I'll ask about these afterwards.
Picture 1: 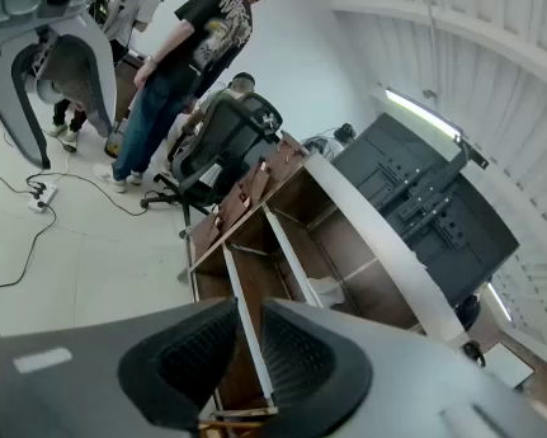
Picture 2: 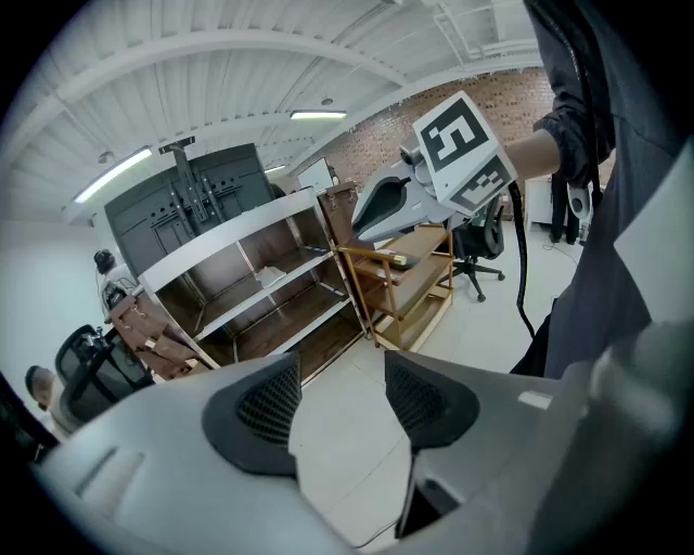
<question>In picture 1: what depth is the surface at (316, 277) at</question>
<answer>0.73 m</answer>
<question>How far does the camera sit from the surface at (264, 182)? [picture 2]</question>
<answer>1.13 m</answer>
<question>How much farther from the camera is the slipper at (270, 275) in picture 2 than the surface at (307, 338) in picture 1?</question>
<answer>0.67 m</answer>
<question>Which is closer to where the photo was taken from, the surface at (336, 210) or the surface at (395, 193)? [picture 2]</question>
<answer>the surface at (395, 193)</answer>
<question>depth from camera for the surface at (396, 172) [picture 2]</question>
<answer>0.18 m</answer>
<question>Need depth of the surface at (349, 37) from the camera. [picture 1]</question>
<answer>2.01 m</answer>
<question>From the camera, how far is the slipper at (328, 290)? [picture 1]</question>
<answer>0.67 m</answer>
